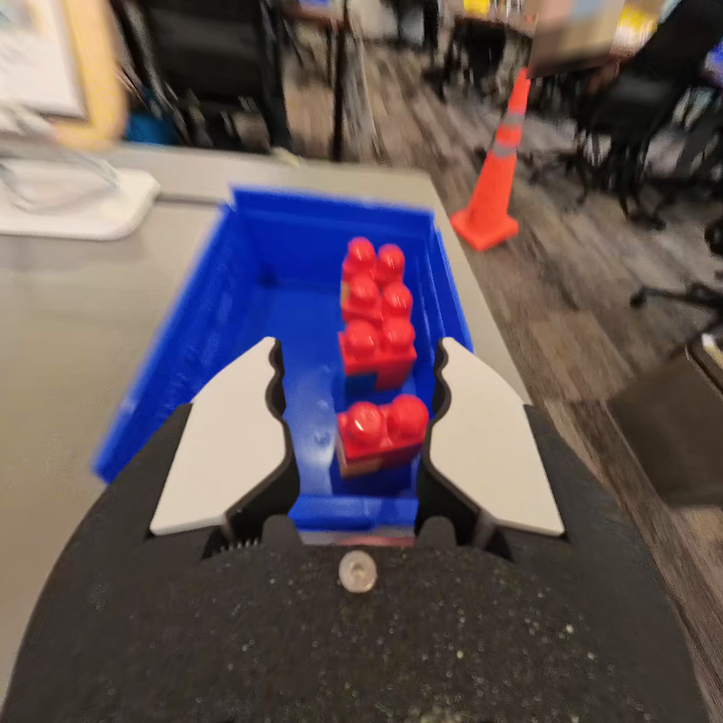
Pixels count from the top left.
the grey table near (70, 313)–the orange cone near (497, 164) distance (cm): 178.9
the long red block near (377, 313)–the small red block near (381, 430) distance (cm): 12.0
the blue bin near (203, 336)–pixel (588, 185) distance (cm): 308.0
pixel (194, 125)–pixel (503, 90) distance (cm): 414.6
